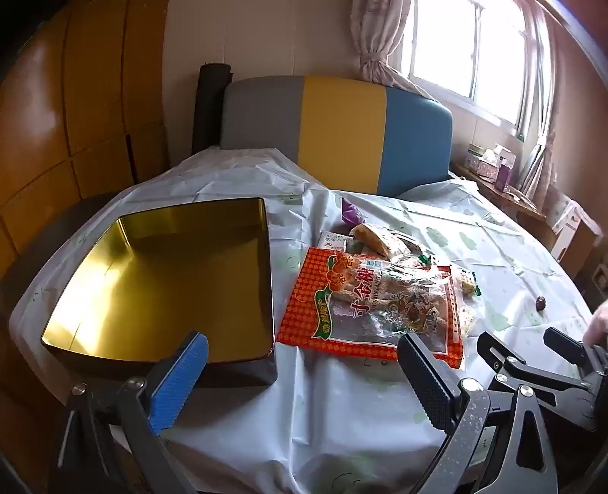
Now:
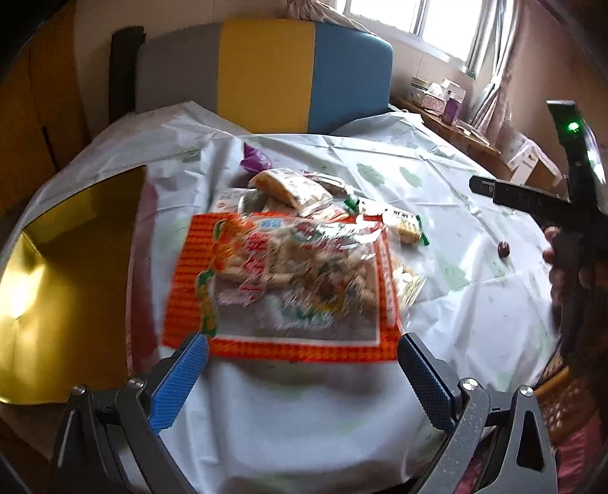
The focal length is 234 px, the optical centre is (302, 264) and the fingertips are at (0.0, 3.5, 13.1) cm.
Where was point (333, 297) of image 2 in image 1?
[417, 319]
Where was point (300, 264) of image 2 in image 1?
[395, 294]
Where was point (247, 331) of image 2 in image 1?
[354, 336]
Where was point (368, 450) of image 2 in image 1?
[433, 438]
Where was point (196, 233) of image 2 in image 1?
[312, 261]
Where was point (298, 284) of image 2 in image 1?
[394, 307]
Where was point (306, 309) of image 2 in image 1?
[399, 325]
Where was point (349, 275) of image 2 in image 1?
[429, 305]
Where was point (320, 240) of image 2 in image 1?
[410, 279]
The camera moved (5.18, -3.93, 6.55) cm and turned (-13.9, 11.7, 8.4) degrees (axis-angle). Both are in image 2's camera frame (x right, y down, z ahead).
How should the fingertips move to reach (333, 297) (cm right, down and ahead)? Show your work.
Match in image 1: (417, 319)
Lens distortion: too large to triangulate
Depth ≈ 17.8 cm
Right of the camera = (x - centre x) × depth / focal length = (333 - 302) × 17.8 / 234 = 2.4 cm
Down from the camera = (y - centre y) × depth / focal length = (297 - 264) × 17.8 / 234 = 2.5 cm
Offset = (right, down, depth) - fingertips = (2.4, 2.5, 17.8) - (0.0, 3.5, 13.1) = (2.4, -1.0, 4.7) cm
Between the fingers? no
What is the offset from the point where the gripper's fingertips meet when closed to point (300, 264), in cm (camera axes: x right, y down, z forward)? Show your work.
Match in image 1: (395, 294)
Lens distortion: too large to triangulate
Depth ≈ 18.7 cm
Right of the camera = (x - centre x) × depth / focal length = (300 - 302) × 18.7 / 234 = -0.2 cm
Down from the camera = (y - centre y) × depth / focal length = (264 - 264) × 18.7 / 234 = 0.0 cm
Offset = (right, down, depth) - fingertips = (-0.2, 0.0, 18.7) - (0.0, 3.5, 13.1) = (-0.2, -3.5, 5.6) cm
Between the fingers? no
